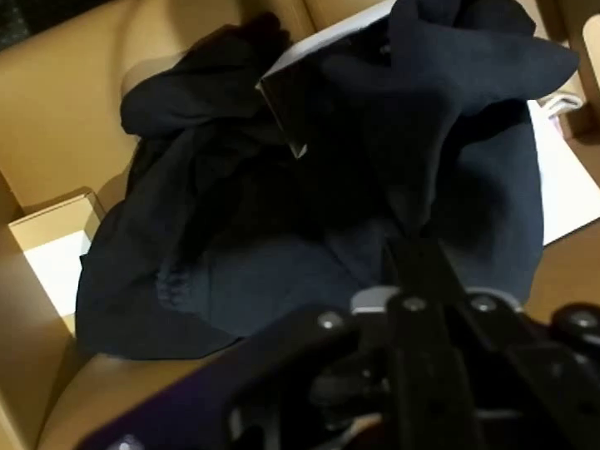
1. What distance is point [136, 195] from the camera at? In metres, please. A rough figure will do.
0.87 metres, roughly.
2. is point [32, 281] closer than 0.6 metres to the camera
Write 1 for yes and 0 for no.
0
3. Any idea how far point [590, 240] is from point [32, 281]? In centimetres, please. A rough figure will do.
That's roughly 84 centimetres.
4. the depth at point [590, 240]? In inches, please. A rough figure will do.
About 30 inches from the camera.
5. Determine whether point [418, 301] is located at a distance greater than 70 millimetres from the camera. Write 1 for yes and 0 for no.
1
